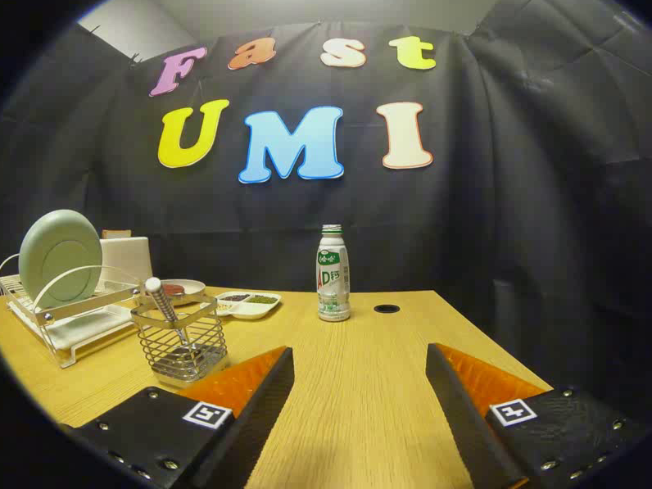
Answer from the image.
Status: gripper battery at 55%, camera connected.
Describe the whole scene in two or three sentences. A light wooden table stands in front of a dark cloth backdrop decorated with colourful cut-out letters. On the table are a bottle, a wire basket holding a utensil, a dish rack with a pale green plate, and a few small dishes. Two black and orange gripper fingers reach in from the bottom of the view.
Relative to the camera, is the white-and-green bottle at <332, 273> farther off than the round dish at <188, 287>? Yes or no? No
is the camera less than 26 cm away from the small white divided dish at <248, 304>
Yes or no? No
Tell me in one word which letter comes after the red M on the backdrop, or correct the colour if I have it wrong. Blue
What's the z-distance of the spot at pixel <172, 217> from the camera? It's 89.8 cm away.
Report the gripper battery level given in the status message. 55%
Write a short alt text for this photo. A robot gripper faces a wooden table with a bottle and dishes beneath colourful letters on a dark backdrop.
